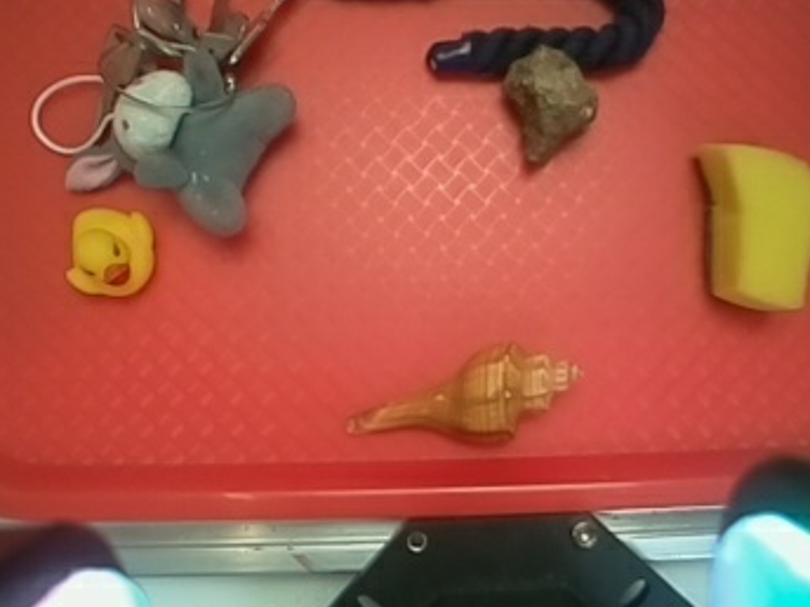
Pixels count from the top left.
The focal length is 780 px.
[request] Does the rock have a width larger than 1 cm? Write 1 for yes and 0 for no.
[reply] 1
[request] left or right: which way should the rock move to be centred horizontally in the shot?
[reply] Left
